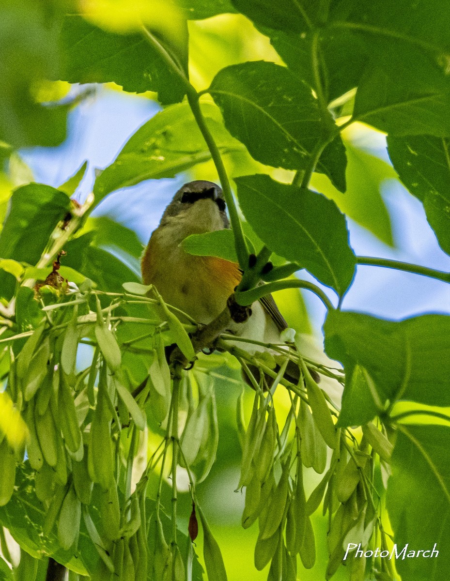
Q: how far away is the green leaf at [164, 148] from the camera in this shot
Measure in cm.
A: Seen from the camera, the green leaf at [164, 148] lies at a depth of 42.6 centimetres.
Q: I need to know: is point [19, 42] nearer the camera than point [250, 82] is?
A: yes
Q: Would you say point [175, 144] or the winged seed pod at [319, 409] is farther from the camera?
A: Between point [175, 144] and the winged seed pod at [319, 409], the object deeper in the scene is point [175, 144].
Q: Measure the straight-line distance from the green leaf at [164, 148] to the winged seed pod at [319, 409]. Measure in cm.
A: The real-world distance between the green leaf at [164, 148] and the winged seed pod at [319, 409] is approximately 15.2 centimetres.
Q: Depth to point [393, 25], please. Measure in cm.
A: In camera coordinates, point [393, 25] has a depth of 28.6 centimetres.
